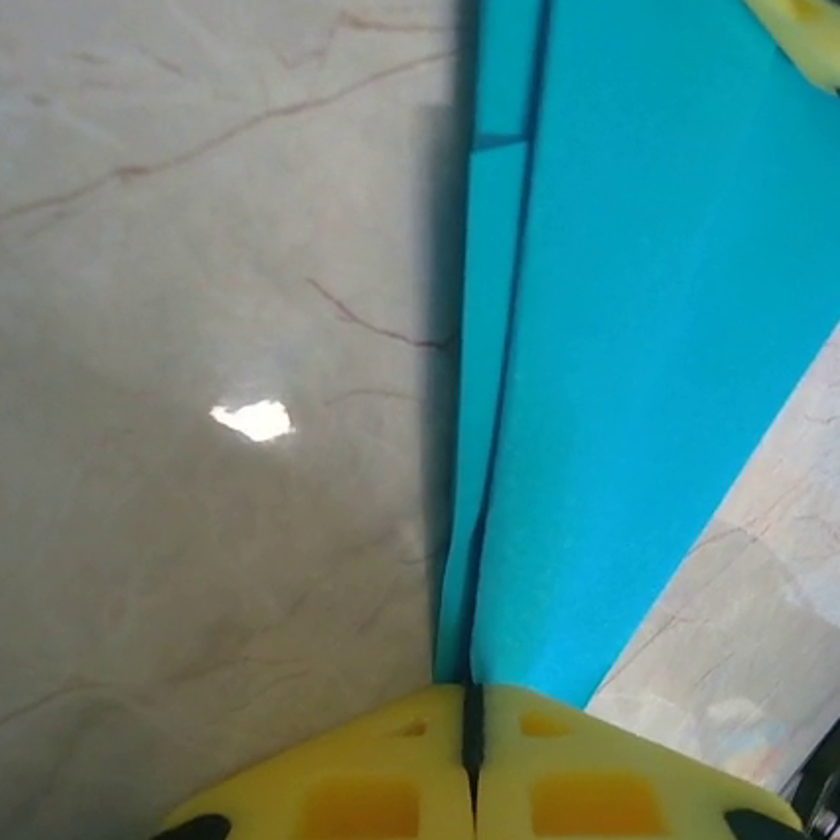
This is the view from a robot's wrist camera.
[INFO] finger-to-sheet @ (655, 296) gap: 5.5 centimetres.
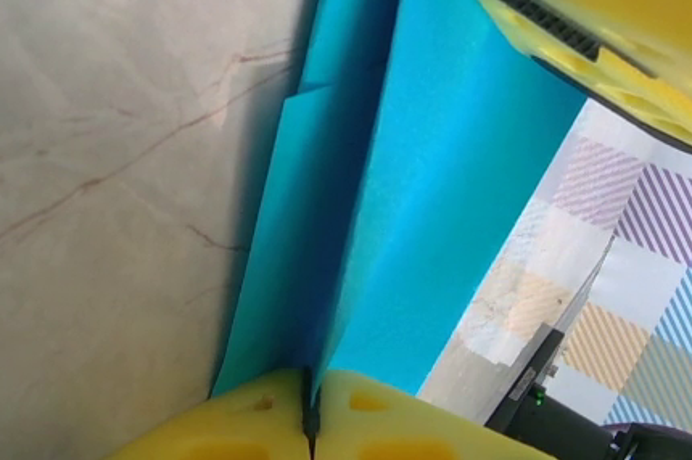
[INFO] finger-to-paper @ (444, 100) gap: 4.8 centimetres.
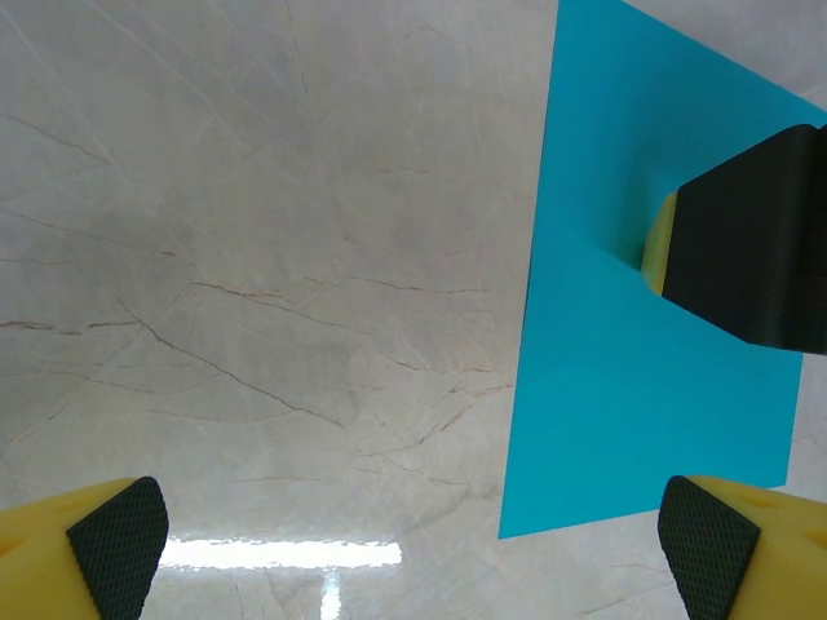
[INFO] finger-to-sheet @ (620, 388) gap: 13.7 centimetres.
